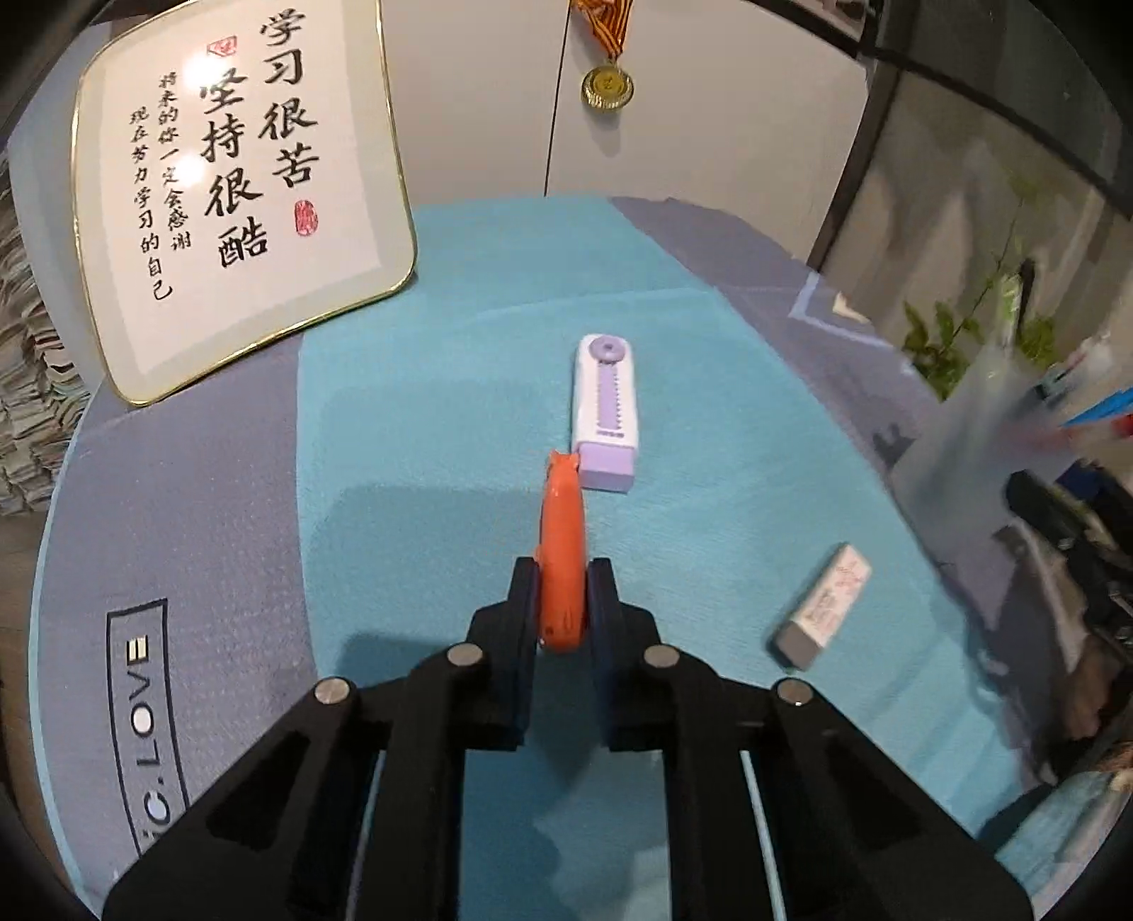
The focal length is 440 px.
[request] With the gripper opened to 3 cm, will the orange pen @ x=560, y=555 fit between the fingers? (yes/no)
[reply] yes
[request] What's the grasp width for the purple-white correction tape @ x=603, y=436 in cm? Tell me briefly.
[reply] Just about 2.4 cm.
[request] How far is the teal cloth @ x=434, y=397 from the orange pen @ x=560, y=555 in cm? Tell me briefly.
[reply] approx 9.0 cm
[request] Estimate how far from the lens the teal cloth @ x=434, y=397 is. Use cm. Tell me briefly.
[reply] Maybe 17.2 cm.
